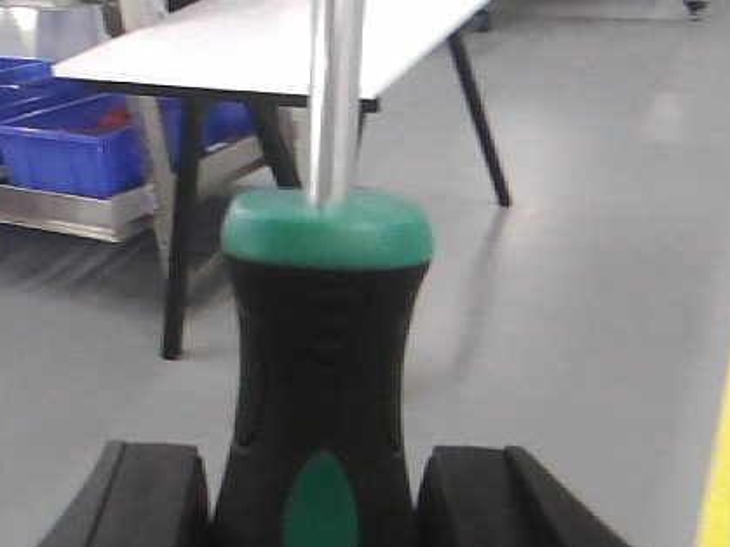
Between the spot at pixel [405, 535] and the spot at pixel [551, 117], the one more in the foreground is the spot at pixel [405, 535].
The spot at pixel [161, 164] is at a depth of 2.0 m.
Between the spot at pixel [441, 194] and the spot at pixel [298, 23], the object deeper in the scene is the spot at pixel [441, 194].
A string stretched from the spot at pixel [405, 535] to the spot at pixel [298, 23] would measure 1.8 m.
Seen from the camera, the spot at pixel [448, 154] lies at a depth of 3.0 m.
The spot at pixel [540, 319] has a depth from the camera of 2.0 m.
